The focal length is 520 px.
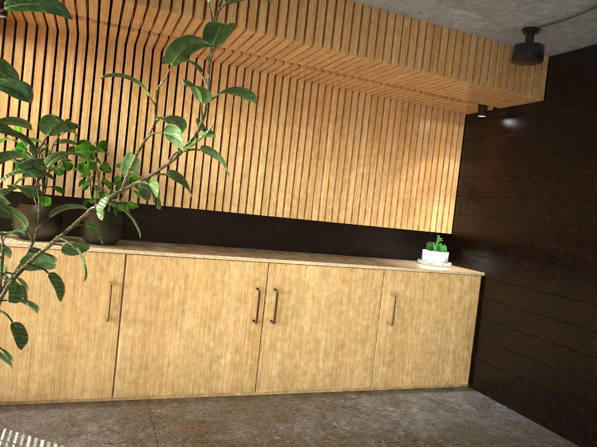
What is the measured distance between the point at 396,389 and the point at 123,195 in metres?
3.32

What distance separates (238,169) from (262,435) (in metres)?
2.49

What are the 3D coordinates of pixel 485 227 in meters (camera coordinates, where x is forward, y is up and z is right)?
(5.66, -0.05, 2.04)

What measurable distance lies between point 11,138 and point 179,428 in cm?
278

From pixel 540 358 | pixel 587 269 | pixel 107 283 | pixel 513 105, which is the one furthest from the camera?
pixel 513 105

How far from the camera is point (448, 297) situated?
5.46 metres

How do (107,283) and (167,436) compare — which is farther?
(107,283)

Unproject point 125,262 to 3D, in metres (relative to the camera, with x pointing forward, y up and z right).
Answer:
(4.26, -0.32, -1.42)

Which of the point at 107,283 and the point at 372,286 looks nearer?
the point at 107,283

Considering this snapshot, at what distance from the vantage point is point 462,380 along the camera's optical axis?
18.4ft

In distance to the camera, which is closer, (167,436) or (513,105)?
(167,436)

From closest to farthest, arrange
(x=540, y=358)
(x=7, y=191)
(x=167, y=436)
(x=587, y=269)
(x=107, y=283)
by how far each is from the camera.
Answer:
1. (x=7, y=191)
2. (x=167, y=436)
3. (x=107, y=283)
4. (x=587, y=269)
5. (x=540, y=358)

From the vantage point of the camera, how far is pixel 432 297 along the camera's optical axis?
5.39 m

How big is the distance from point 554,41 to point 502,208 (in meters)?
1.69

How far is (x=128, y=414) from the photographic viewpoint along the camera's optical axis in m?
4.06

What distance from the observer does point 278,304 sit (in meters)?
4.75

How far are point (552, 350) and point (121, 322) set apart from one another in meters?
3.82

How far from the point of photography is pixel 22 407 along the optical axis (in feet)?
13.1

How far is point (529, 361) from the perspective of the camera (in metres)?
4.95

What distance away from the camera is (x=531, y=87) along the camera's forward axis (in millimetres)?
4993

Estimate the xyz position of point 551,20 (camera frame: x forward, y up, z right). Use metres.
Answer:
(4.19, 1.65, 2.05)

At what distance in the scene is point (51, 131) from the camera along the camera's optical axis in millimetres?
2634

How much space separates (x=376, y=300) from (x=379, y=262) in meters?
0.48
